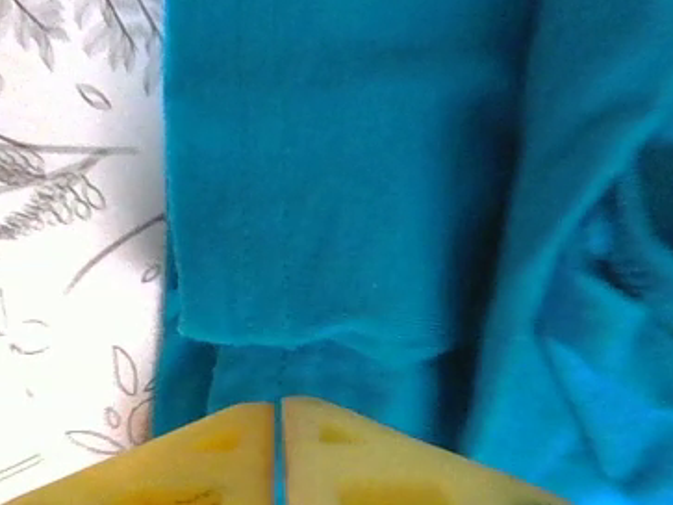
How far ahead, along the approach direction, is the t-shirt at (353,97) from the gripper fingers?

It's 4.8 cm.

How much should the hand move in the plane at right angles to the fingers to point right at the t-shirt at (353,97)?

Slide 1.3 cm to the right and 2.9 cm up.

